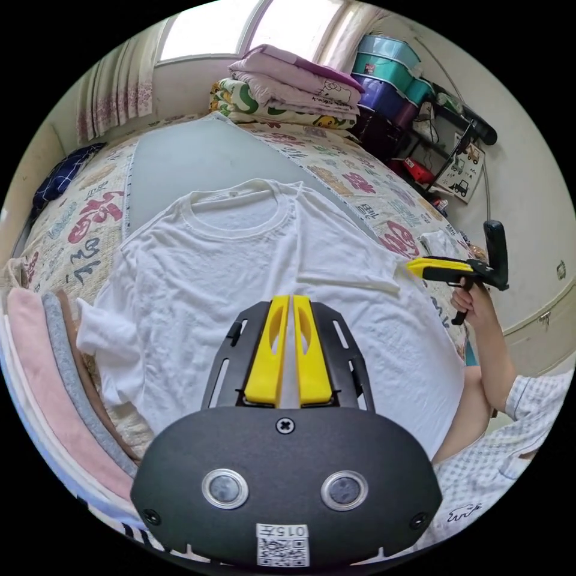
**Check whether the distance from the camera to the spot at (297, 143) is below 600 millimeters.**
no

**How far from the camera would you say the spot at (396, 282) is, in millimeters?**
501 millimeters

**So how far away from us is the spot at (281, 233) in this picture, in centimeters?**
46.8 centimeters

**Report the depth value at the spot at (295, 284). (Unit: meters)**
0.404 meters

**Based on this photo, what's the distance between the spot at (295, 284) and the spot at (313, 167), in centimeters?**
78.4 centimeters

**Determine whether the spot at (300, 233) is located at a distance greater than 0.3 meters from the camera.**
yes

